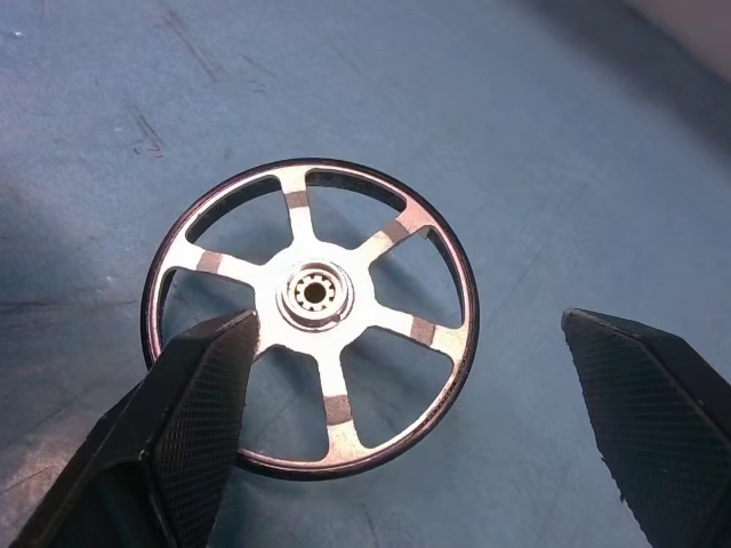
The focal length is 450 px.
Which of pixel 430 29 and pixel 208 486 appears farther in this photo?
pixel 430 29

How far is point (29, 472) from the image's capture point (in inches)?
3.94

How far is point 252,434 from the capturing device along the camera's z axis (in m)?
0.120

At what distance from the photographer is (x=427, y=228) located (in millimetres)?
112

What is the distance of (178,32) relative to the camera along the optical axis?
189mm

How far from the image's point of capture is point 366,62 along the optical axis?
0.743 ft

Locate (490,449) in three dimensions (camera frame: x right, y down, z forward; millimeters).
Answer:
(41, 55, 143)

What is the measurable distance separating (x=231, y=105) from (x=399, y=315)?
12.4cm

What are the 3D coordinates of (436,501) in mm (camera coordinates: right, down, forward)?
(21, 65, 128)

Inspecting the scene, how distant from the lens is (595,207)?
0.234m

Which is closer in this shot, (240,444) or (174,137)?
(240,444)

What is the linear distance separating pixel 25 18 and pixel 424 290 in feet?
0.590

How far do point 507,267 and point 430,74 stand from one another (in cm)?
12.2

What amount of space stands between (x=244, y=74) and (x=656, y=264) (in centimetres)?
22.0

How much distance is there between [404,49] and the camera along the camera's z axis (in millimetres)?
246

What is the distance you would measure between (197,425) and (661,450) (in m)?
0.073

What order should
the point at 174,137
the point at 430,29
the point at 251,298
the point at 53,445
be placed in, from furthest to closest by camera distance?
the point at 430,29 > the point at 174,137 > the point at 251,298 > the point at 53,445

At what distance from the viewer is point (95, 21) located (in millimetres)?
175

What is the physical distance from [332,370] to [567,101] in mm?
267

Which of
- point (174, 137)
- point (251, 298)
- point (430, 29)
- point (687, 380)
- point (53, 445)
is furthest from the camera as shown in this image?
point (430, 29)

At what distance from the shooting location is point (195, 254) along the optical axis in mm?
109

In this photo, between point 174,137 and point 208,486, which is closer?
point 208,486

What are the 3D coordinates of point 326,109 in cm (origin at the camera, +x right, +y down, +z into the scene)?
(-1.6, -7.4, 19.7)
